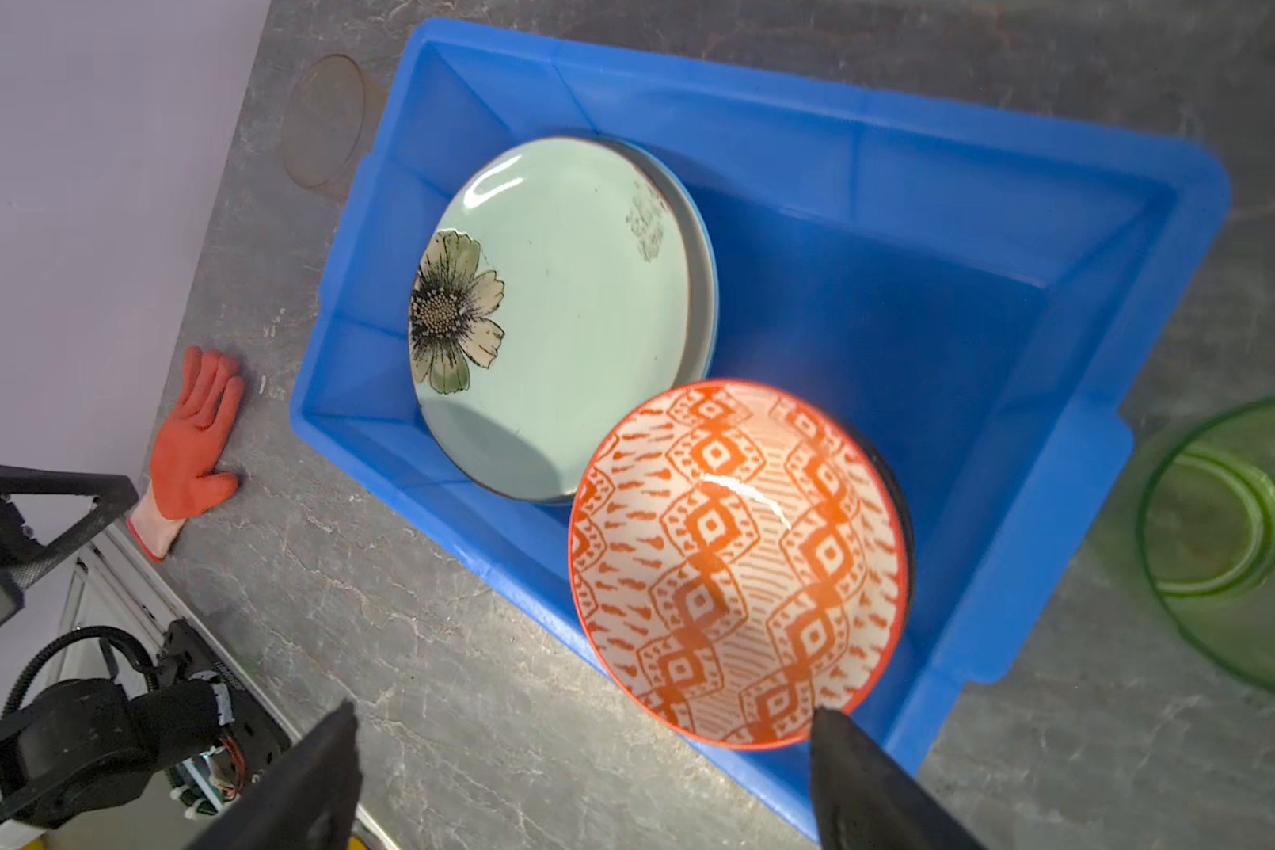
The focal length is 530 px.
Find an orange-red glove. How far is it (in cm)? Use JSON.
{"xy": [186, 488], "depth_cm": 53.7}
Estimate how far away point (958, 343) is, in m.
0.260
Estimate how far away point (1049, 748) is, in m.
0.240
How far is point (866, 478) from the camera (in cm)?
16.5
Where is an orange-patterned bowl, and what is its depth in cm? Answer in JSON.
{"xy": [740, 527], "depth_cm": 22.8}
